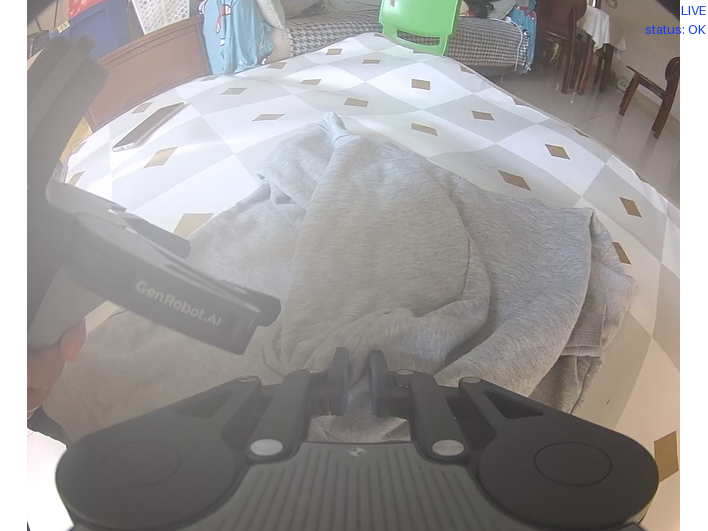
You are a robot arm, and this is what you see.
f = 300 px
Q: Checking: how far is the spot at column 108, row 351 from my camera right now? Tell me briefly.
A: Depth: 207 mm.
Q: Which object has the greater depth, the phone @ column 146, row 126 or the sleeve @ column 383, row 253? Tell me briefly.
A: The phone is the farther one.
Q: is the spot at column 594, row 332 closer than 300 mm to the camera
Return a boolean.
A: true
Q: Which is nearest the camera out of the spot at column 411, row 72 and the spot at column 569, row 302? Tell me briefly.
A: Closer: the spot at column 569, row 302
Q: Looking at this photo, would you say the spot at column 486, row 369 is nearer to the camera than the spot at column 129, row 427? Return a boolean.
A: false
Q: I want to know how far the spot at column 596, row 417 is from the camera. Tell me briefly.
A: Maybe 164 mm.
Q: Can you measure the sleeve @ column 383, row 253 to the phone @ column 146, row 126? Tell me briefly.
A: Around 536 mm, point to point.
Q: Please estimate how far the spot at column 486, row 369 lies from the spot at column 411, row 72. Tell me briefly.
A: About 737 mm.
